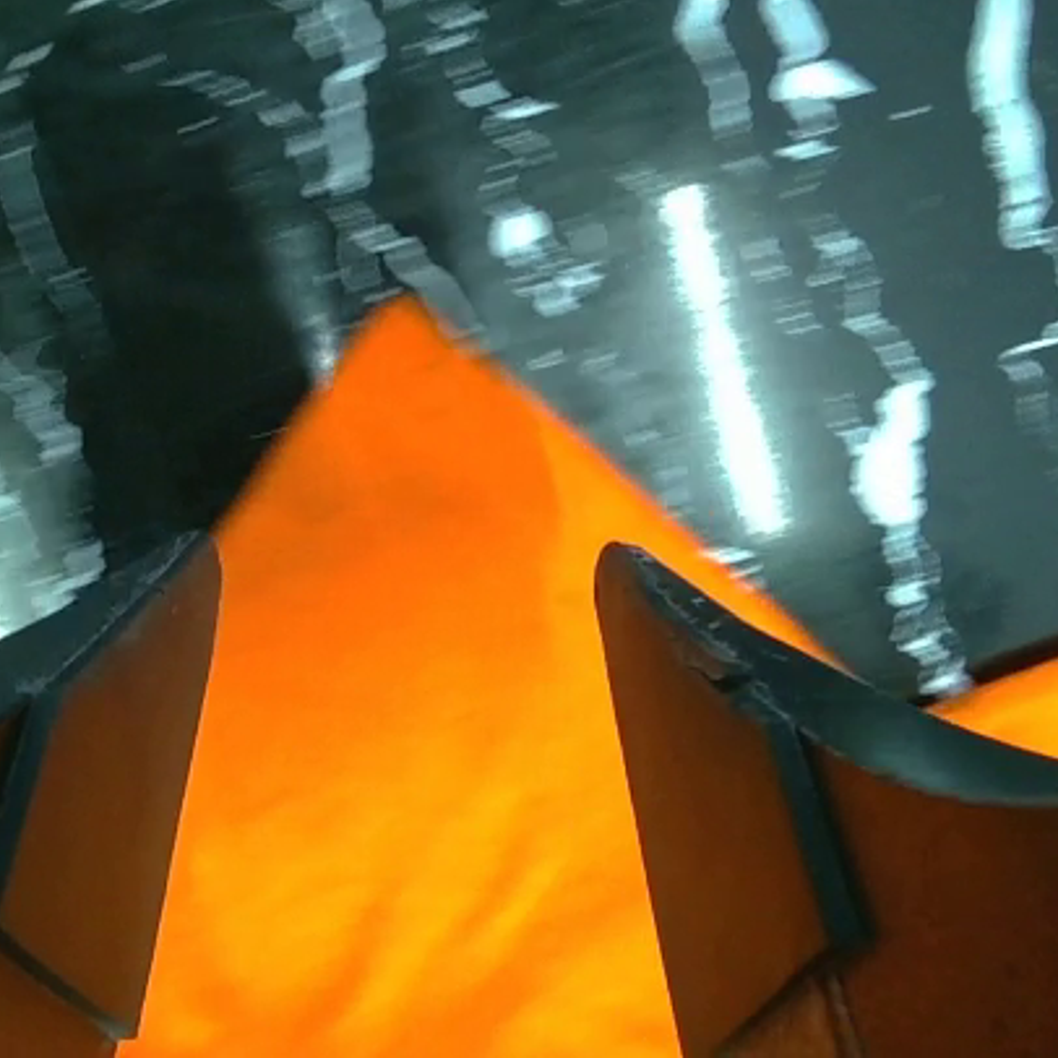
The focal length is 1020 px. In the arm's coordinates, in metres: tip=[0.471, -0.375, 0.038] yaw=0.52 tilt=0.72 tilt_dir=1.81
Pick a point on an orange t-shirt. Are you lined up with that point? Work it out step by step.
Orange t-shirt: pixel (405, 798)
Spot straight below the gripper: (378, 535)
Gap right in the image: about 0.005 m
Gap up in the image: about -0.048 m
Image right, in the arm's axes = (cos(yaw), sin(yaw)) = (cos(0.52), sin(0.52)) = (0.868, 0.497)
Image up, in the arm's axes = (-sin(yaw), cos(yaw)) = (-0.497, 0.868)
Move = gap right * image right + gap up * image up = 0.005 * (0.868, 0.497) + (-0.048) * (-0.497, 0.868) = (0.028, -0.039) m
New position = tip + move = (0.471, -0.375) + (0.028, -0.039) = (0.499, -0.414) m
Length of the move = sqrt(0.028^2 + (-0.039)^2) = 0.048 m
Lined up (within 0.02 m)? 0.048 >= 0.02, so no
